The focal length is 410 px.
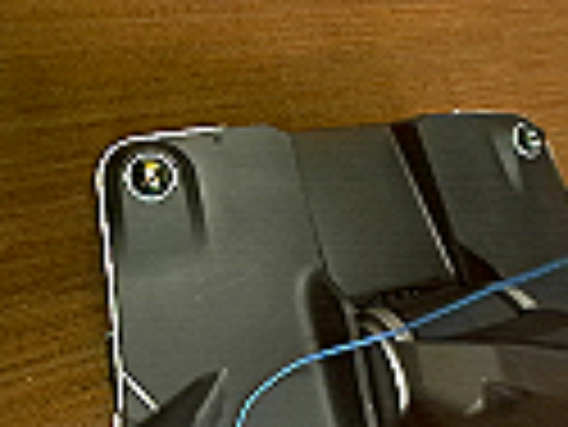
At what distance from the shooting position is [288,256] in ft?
1.513

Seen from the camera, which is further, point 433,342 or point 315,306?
point 315,306

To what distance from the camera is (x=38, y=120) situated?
698 mm

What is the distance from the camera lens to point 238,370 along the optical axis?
1.352 ft

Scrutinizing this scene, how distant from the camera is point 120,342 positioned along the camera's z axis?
401 millimetres

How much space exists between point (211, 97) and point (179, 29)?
0.489 feet

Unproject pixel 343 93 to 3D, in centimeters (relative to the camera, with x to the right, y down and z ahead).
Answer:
(12.6, -25.7, 87.8)

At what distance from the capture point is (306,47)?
86.2cm

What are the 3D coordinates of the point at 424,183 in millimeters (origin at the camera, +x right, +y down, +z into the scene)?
(194, -41, 567)

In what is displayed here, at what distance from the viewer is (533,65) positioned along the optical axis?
1.008m

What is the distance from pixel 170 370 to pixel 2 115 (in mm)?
554

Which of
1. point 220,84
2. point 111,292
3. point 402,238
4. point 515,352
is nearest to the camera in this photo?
point 515,352

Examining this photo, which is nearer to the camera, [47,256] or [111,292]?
[111,292]

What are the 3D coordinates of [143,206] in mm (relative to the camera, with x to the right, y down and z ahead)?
(-151, -7, 441)

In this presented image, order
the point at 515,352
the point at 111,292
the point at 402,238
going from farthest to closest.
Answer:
the point at 402,238, the point at 111,292, the point at 515,352

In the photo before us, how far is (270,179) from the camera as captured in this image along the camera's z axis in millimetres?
490

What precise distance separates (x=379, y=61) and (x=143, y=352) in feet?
2.533

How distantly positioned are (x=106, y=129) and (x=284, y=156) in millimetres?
397

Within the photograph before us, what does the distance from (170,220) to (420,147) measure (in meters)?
0.350

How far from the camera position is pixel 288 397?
412 millimetres

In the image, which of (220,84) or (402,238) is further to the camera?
(220,84)

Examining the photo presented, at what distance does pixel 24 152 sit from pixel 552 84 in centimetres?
116.1

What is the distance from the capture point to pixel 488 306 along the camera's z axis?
0.410 m
